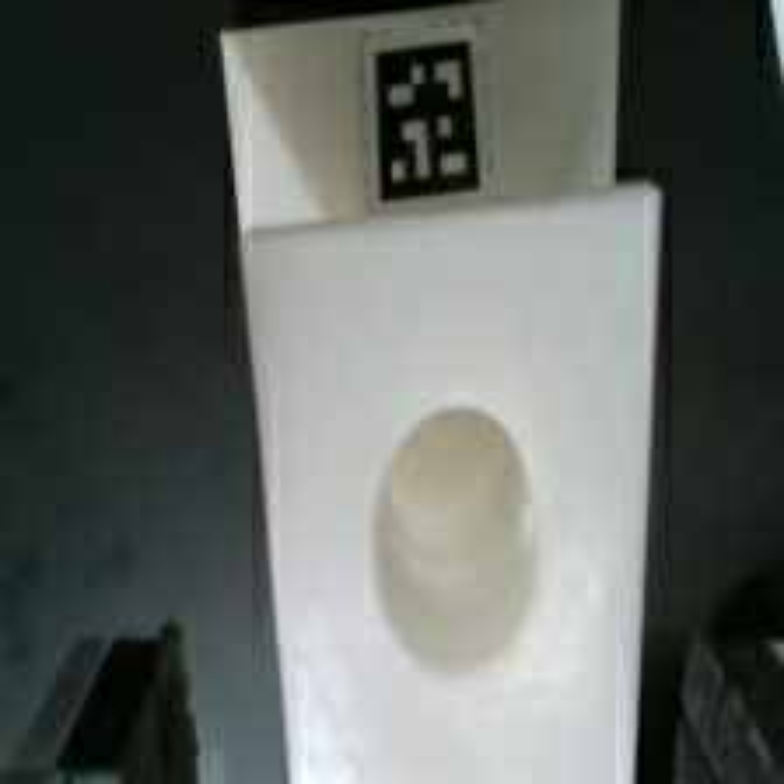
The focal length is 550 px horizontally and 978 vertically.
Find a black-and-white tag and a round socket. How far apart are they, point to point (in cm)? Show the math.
Black-and-white tag: pixel (428, 117), depth ≈ 12.6 cm
Round socket: pixel (456, 526), depth ≈ 10.5 cm
Difference in the image plane ≈ 5.0 cm
Depth difference = 12.6 − 10.5 = 2.1 cm
Straight-line distance = √(difference in the image plane² + depth difference²) = √(5.0² + 2.1²) = 5.4 cm
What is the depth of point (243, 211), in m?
0.134
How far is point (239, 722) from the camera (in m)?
0.163
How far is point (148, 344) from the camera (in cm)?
14.2
